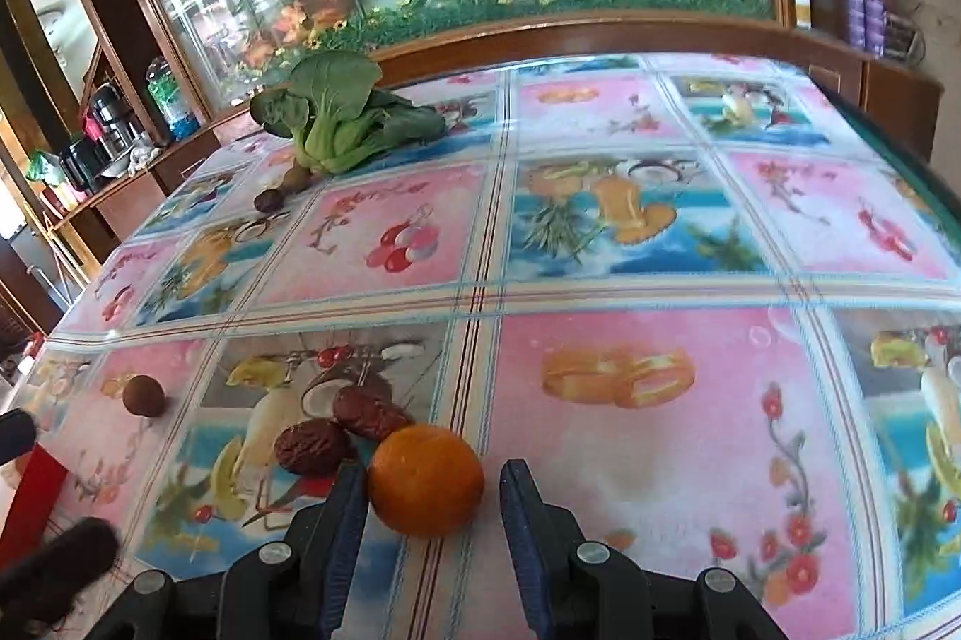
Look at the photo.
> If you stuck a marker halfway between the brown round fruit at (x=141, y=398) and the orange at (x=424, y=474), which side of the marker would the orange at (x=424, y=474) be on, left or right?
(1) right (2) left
(1) right
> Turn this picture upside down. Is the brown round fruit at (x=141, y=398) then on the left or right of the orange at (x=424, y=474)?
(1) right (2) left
(1) right
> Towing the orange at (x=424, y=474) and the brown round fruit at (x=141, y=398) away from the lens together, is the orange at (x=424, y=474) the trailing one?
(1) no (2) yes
(2) yes
